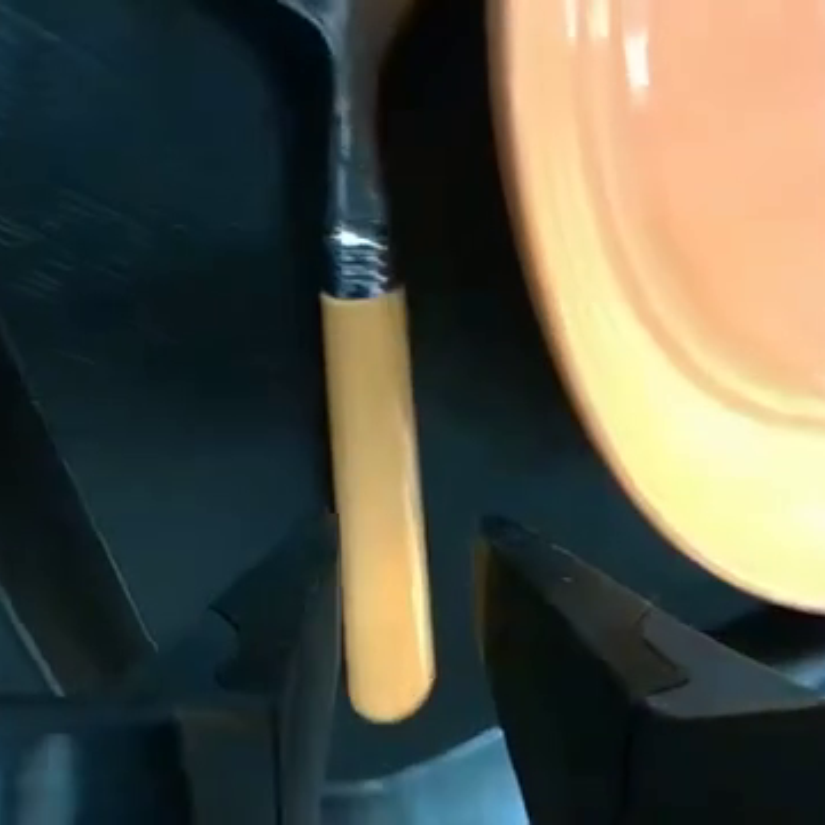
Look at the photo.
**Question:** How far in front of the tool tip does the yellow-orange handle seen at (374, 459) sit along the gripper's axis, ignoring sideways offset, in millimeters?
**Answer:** I'd say 16 mm.

